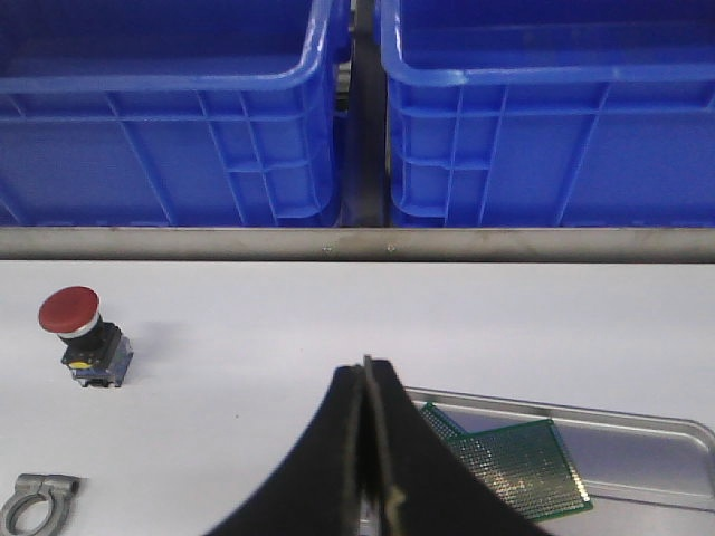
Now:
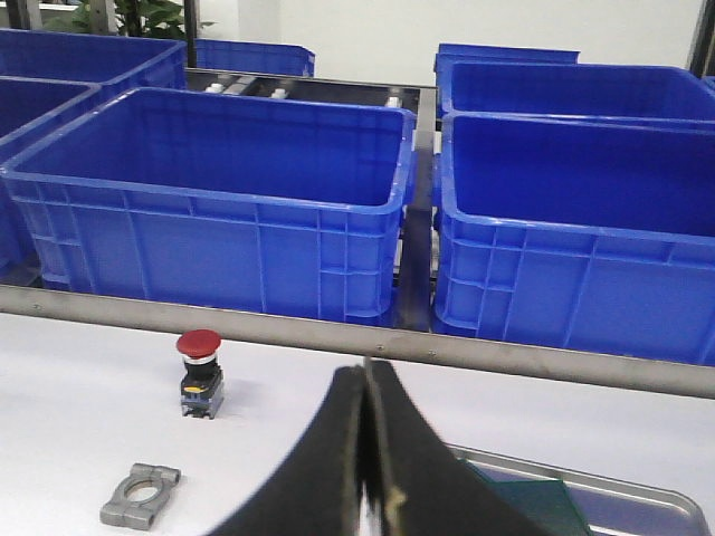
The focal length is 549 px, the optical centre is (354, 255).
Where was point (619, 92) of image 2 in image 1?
out of view
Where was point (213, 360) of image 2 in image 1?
[97, 323]
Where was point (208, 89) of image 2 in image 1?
out of view
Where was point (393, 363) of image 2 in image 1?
[345, 267]
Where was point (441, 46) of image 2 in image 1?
out of view
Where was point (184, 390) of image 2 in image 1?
[70, 366]
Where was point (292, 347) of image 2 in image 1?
[218, 262]
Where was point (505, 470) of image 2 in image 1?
[481, 412]
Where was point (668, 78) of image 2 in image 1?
out of view
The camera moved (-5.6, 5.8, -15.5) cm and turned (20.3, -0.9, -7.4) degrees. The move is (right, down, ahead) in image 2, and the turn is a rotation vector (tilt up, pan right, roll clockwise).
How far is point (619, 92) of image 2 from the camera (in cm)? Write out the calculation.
Match in image 1: out of view, so can't triangulate
Estimated depth ≈ 102.6 cm
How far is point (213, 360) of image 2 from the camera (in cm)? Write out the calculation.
Match in image 1: (97, 323)
Lens distortion: small
Corrected for the turn = (97, 323) rotated by (-20.3, 0.9, 7.4) degrees = (61, 498)
Disparity in x = 61 - 213 = -152 px
Pixels from centre = 61 - 354 = -293 px
Depth = (focal length · move right - pixels from centre · move ahead) / disparity = (549 · (-5.6) - (-293) · (-15.5)) / (-152) = (-3074.4 - 4541.5) / (-152) = -7615.9 / (-152) = 50.1 cm
